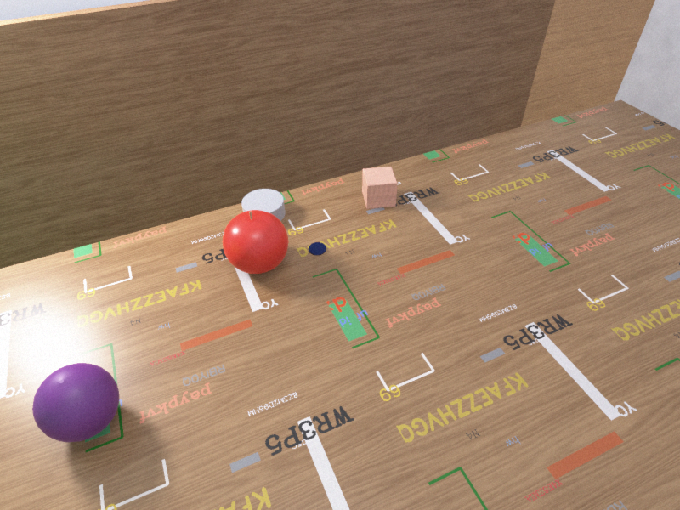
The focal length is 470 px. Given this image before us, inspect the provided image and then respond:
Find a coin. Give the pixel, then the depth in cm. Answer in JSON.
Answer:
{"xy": [317, 248], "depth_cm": 59.9}

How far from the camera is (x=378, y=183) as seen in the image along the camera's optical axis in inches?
24.90

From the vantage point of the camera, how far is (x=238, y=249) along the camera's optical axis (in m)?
0.526

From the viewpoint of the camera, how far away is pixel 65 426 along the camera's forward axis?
1.267 feet

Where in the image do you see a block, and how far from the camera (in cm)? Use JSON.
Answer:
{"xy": [379, 187], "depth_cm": 63.4}

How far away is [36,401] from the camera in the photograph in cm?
39.2

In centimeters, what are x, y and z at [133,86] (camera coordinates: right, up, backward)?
(-32.3, 26.4, -73.9)

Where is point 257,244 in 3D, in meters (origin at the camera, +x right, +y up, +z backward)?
(-0.091, 0.012, -0.524)

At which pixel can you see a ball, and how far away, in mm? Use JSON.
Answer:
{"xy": [76, 402], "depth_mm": 388}

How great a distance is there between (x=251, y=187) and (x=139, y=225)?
22.4 cm

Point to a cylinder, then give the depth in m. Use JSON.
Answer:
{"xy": [265, 202], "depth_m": 0.635}

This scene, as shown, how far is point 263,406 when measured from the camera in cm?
44.7

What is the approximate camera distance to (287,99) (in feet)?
2.828

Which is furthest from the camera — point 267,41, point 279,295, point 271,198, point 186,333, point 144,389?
point 267,41

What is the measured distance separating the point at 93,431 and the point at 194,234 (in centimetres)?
28.7

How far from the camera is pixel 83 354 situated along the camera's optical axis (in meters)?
0.493

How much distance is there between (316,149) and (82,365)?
650 millimetres

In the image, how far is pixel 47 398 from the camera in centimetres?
38.7

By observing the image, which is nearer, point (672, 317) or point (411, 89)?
point (672, 317)

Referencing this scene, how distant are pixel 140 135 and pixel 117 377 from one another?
469mm

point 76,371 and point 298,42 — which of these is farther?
point 298,42
